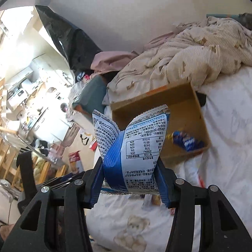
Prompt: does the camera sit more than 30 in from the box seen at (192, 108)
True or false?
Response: False.

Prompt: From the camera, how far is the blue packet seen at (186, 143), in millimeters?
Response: It's roughly 292 mm from the lens.

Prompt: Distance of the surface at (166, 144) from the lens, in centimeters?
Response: Estimated at 37.2 cm.

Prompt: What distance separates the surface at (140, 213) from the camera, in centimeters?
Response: Approximately 27.5 cm.

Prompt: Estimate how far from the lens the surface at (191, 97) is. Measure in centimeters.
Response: 34.9 cm.

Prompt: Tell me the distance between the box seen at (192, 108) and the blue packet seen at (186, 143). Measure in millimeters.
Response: That's roughly 132 mm.

